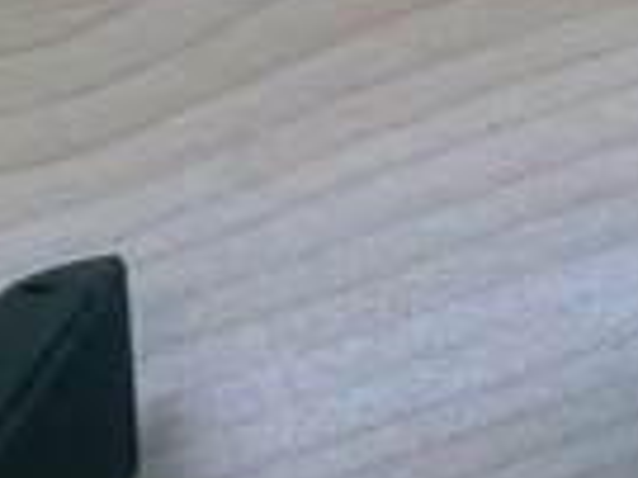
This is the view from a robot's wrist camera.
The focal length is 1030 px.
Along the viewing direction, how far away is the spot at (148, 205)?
Its depth is about 12.6 cm.
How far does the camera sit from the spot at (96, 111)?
Around 13.3 cm.
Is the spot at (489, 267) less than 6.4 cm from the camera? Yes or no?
No
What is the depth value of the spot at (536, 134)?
Roughly 13.1 cm.
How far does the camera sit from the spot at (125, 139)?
It's 13.1 cm away.
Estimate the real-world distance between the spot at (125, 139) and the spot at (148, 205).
That's roughly 1.0 cm.
